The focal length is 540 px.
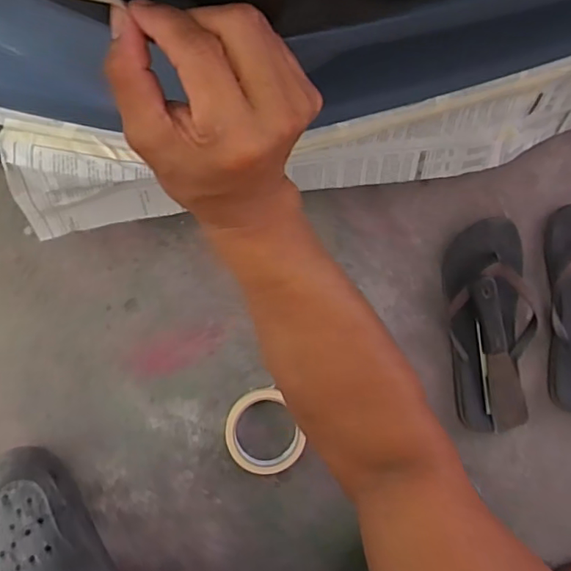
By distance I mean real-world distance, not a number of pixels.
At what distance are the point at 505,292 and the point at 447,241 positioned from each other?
0.315ft

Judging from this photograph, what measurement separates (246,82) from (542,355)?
0.621 metres

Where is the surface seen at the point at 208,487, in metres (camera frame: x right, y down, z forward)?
(-0.093, 0.247, 0.680)

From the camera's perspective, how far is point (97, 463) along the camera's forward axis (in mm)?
666

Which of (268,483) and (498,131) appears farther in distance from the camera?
(268,483)

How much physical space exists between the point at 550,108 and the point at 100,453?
67.2cm

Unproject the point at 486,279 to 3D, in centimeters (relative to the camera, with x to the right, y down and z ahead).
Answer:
(25.0, -0.8, 67.0)

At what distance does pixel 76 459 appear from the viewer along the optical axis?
66.4cm

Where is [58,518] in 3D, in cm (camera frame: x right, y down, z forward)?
(-24.5, 25.1, 60.6)

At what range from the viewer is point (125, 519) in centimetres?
66.5

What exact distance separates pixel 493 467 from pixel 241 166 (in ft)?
1.997

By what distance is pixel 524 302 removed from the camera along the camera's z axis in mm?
691

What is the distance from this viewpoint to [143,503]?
66.7 centimetres

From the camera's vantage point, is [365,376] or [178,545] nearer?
[365,376]

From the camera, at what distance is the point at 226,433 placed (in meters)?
0.665

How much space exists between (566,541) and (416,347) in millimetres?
326

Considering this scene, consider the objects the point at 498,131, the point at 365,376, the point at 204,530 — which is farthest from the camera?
the point at 204,530

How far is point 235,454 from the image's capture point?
2.174 feet

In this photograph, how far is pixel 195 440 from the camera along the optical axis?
0.677 m

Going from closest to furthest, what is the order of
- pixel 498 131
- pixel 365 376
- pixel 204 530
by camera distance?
pixel 365 376
pixel 498 131
pixel 204 530

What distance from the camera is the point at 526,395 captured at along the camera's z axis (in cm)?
70.2

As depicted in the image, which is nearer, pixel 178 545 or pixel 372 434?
pixel 372 434

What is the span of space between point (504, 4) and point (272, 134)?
214mm
